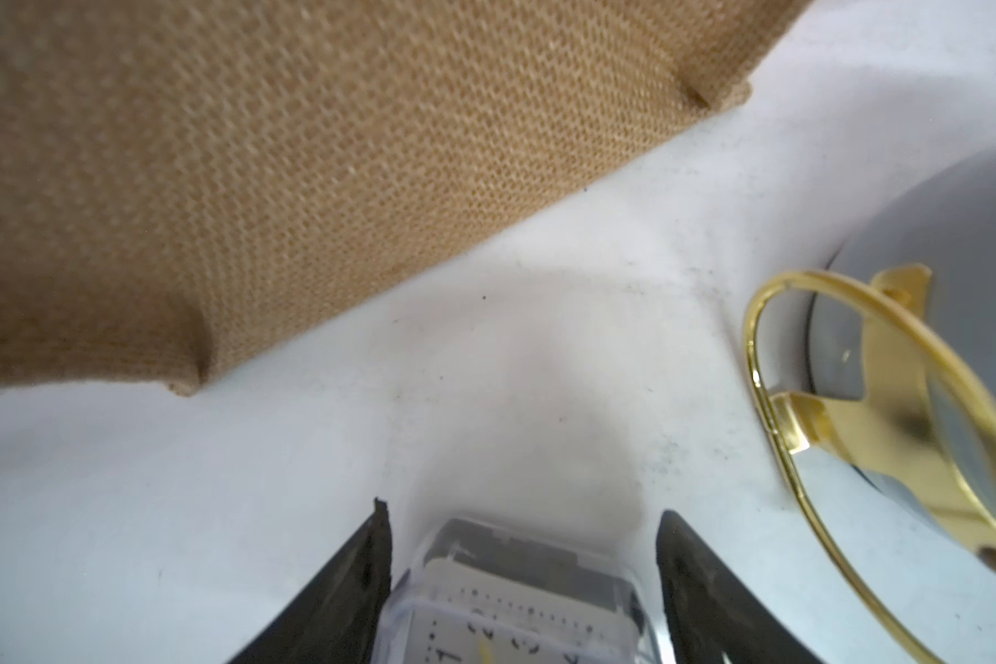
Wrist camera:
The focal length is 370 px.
Query: In the gripper frame, where vertically is the blue-grey round clock @ x=947, y=288 compared with the gripper's line of pointing, in mm? Roughly is fine.
Result: up 64
Query: Before grasping the blue-grey round clock @ x=947, y=288, does the gripper need to go left?
Result: No
Query: What is the depth value of the blue-grey round clock @ x=947, y=288, in mm? Roughly is fine.
Result: 66
